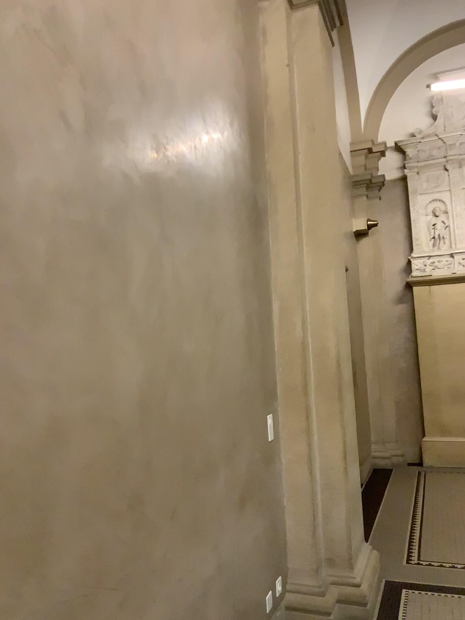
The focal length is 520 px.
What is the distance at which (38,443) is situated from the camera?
1235mm

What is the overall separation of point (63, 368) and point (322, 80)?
9.75ft

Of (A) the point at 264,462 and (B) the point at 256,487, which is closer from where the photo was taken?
(B) the point at 256,487

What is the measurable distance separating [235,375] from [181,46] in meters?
1.51

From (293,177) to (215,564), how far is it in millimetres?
2276

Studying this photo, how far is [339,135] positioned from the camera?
3555 millimetres

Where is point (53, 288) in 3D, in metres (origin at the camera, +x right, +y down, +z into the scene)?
(-0.46, -0.05, 1.33)

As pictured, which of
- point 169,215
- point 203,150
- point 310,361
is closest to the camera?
point 169,215

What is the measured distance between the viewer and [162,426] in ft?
5.96

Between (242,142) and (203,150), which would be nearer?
(203,150)

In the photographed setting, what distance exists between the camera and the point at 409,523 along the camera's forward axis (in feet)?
15.2

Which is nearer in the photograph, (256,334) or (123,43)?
(123,43)

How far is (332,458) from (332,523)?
399 millimetres

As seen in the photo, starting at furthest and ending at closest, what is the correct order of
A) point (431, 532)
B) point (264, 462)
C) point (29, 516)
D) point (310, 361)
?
point (431, 532), point (310, 361), point (264, 462), point (29, 516)

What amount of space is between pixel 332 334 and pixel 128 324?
1.99 metres

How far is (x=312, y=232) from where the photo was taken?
11.0ft

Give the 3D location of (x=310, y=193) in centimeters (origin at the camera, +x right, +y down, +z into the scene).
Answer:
(50, -74, 335)

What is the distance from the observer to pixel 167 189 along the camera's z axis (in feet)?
6.55

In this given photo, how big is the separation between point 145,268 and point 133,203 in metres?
0.23

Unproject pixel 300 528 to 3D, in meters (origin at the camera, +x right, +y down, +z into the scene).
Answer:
(0.40, 1.32, 3.09)

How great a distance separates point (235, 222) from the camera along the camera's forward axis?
8.90 ft

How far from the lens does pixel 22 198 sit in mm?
1254

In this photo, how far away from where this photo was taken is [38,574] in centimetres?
120
